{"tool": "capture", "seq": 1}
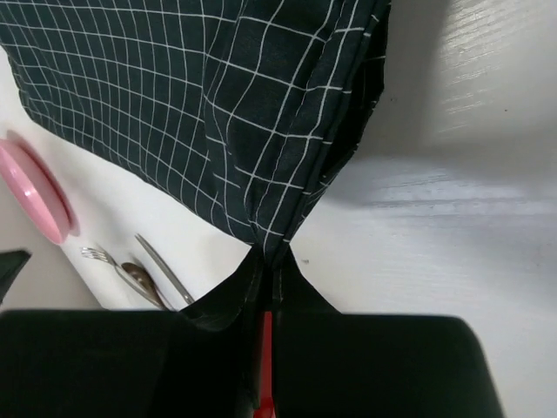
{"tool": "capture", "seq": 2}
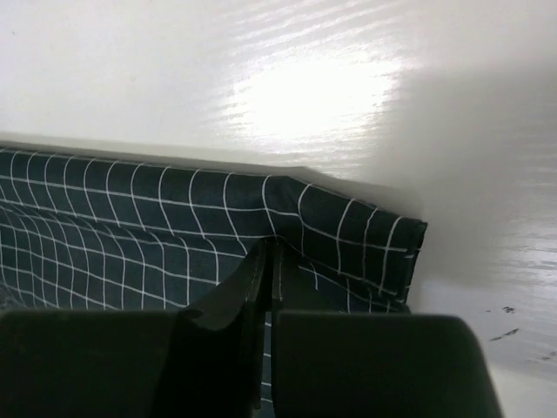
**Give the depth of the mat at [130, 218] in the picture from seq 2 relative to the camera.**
17.5 cm

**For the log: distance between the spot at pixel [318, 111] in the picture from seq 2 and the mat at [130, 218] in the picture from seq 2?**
11.5 cm

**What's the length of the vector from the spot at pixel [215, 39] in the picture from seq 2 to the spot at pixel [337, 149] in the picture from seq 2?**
5.9 cm

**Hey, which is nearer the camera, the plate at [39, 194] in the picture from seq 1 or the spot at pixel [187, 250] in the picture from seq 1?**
the spot at pixel [187, 250] in the picture from seq 1

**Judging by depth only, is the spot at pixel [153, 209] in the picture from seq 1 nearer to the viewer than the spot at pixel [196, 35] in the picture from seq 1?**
nope

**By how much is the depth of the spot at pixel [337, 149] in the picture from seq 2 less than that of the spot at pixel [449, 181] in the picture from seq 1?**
2.1 cm

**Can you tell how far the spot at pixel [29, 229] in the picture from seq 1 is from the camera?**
73.4 cm

